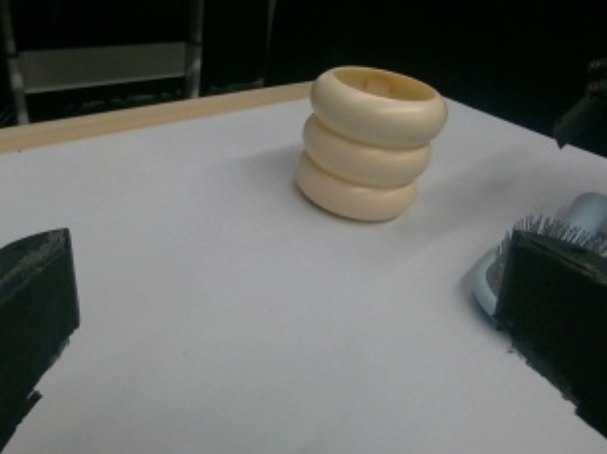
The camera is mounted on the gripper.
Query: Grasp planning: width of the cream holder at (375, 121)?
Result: About 9.5 centimetres.
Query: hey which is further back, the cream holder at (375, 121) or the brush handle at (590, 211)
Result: The brush handle.
